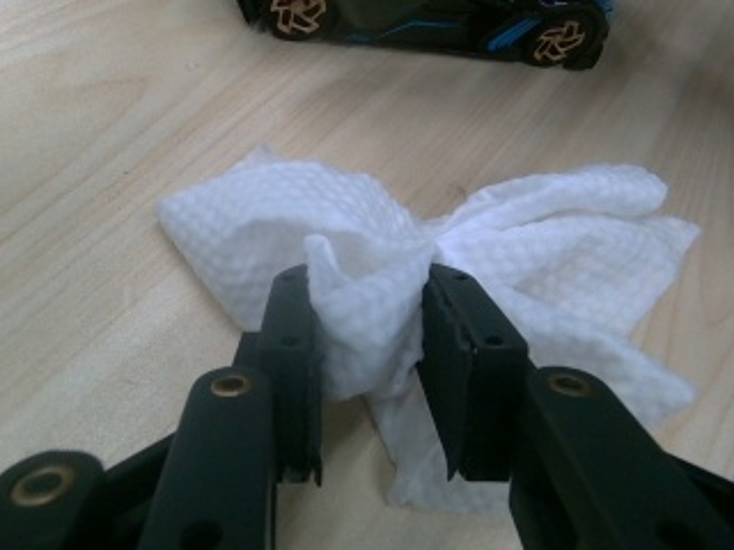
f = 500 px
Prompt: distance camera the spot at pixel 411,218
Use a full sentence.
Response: Measured from the camera, the spot at pixel 411,218 is 119 millimetres away.

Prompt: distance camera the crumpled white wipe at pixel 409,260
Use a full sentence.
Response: Measured from the camera, the crumpled white wipe at pixel 409,260 is 96 millimetres away.

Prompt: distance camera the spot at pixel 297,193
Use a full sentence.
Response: Measured from the camera, the spot at pixel 297,193 is 103 millimetres away.

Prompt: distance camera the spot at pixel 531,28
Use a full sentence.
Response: Measured from the camera, the spot at pixel 531,28 is 176 millimetres away.

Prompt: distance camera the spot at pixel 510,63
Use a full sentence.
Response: Measured from the camera, the spot at pixel 510,63 is 186 millimetres away.

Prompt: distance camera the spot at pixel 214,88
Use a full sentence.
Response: Measured from the camera, the spot at pixel 214,88 is 142 millimetres away.

